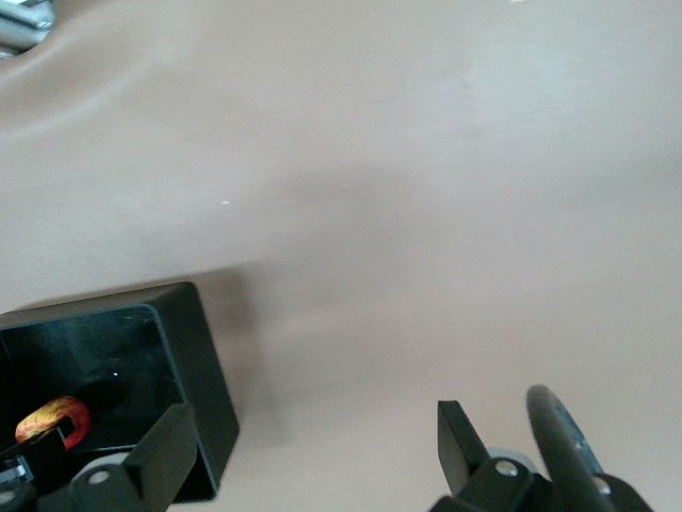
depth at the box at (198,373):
461 mm
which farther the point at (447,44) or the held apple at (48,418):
The held apple at (48,418)
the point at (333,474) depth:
556 mm
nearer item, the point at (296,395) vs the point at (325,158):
The point at (325,158)
